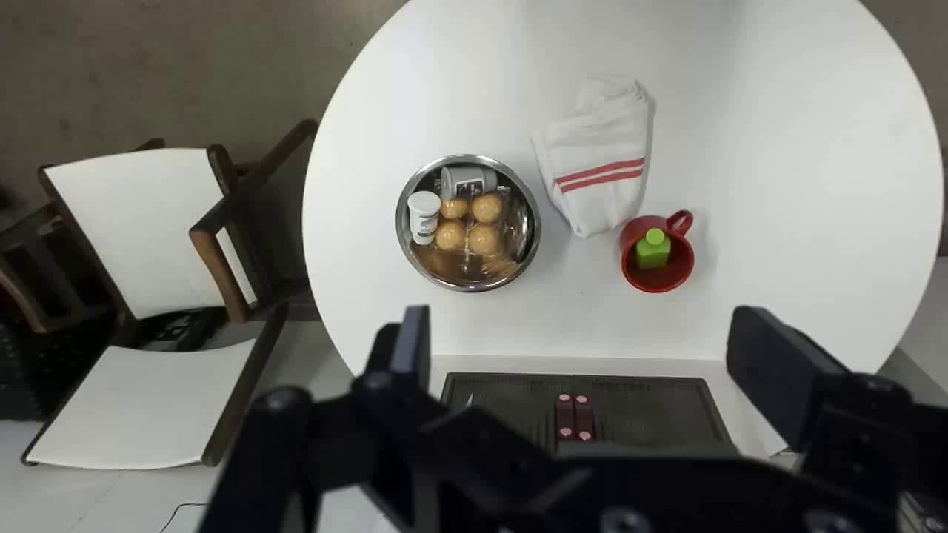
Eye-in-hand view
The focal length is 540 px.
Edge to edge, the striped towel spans 15 cm.
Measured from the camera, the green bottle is 73 cm away.
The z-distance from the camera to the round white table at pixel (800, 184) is 73 cm.
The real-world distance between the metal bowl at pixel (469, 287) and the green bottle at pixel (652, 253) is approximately 26 cm.
